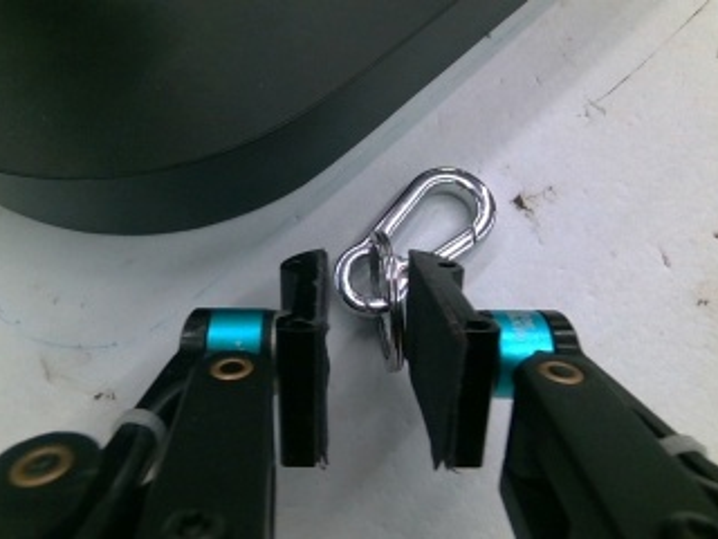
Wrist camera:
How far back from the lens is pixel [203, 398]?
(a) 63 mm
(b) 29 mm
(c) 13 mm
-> (a)
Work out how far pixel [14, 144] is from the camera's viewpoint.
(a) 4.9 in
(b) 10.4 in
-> (a)
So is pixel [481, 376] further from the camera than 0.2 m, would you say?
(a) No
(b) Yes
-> (a)
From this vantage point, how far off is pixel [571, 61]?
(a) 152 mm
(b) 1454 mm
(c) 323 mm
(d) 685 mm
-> (a)
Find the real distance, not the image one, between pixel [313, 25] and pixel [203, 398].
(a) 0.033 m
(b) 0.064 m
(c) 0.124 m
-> (c)
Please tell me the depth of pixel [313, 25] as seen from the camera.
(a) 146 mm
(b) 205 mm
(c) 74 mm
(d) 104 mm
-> (a)
